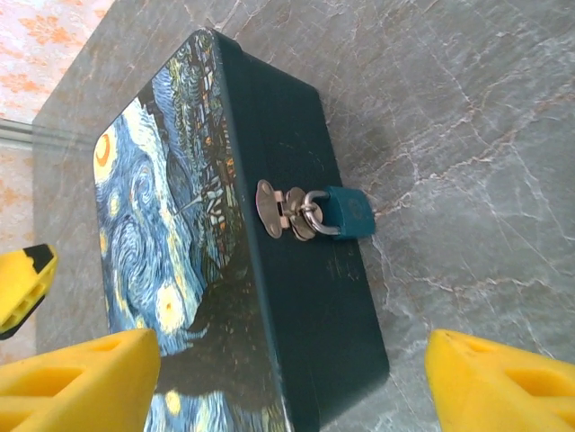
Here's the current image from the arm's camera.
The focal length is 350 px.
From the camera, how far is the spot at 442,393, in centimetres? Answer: 8.5 centimetres
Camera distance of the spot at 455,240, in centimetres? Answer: 15.0 centimetres
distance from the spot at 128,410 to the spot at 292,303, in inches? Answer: 2.5 inches
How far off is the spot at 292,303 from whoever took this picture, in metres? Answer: 0.128 metres
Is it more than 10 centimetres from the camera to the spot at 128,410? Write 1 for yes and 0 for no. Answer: 0
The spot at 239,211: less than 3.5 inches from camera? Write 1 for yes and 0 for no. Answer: 0
